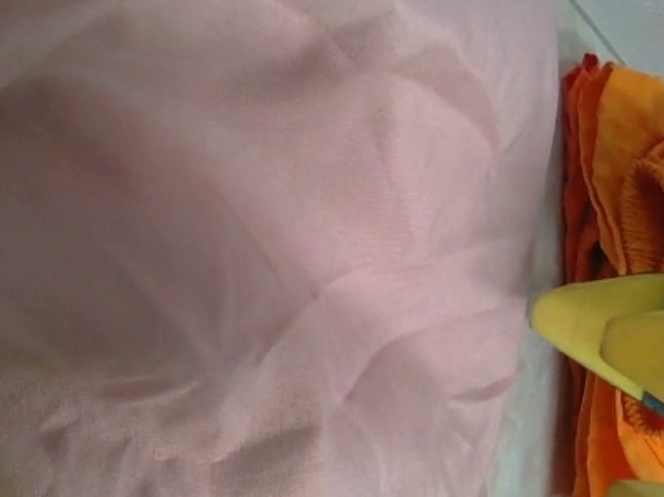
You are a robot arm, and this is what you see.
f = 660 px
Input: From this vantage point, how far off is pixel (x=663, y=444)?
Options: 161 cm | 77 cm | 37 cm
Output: 37 cm
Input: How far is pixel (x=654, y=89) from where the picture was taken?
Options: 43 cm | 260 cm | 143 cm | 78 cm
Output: 43 cm
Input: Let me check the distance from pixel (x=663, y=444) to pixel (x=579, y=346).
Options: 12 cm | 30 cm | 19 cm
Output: 12 cm
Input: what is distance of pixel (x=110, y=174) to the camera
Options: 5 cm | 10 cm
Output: 10 cm
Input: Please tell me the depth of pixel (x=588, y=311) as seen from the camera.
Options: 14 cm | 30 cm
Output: 30 cm
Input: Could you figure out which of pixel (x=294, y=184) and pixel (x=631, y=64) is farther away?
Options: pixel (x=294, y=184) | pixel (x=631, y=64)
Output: pixel (x=631, y=64)
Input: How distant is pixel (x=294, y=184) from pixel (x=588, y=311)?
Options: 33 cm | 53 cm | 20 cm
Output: 20 cm
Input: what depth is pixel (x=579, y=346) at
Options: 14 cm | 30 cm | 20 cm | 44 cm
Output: 30 cm
